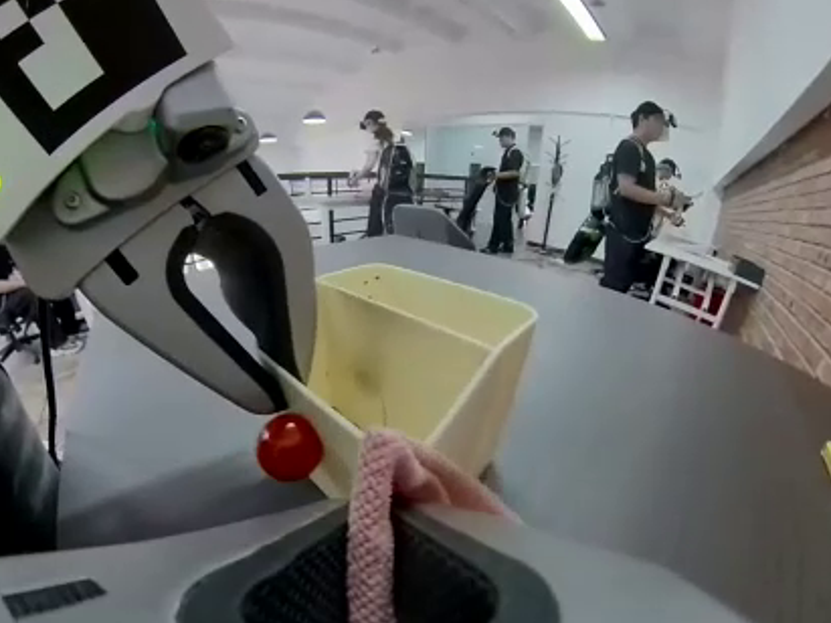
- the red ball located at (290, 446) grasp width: 29 millimetres
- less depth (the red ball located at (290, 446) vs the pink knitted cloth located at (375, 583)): The pink knitted cloth
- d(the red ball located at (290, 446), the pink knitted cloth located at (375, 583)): 63 millimetres
